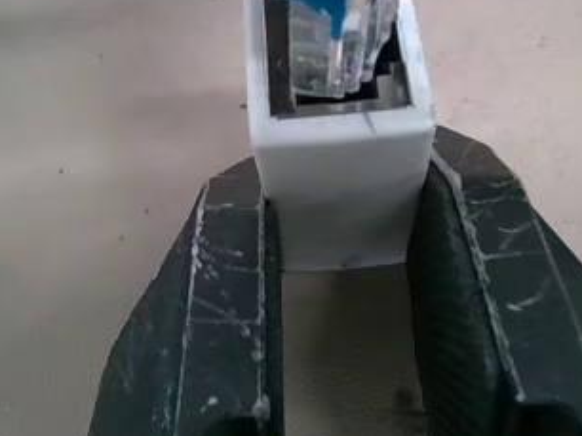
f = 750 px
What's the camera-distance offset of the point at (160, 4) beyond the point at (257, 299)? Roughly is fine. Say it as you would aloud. Five centimetres.
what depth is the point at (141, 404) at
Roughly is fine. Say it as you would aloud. Six centimetres.
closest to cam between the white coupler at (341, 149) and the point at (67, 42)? The white coupler at (341, 149).
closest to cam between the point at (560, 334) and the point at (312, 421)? The point at (560, 334).
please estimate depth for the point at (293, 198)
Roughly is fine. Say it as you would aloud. Eight centimetres.
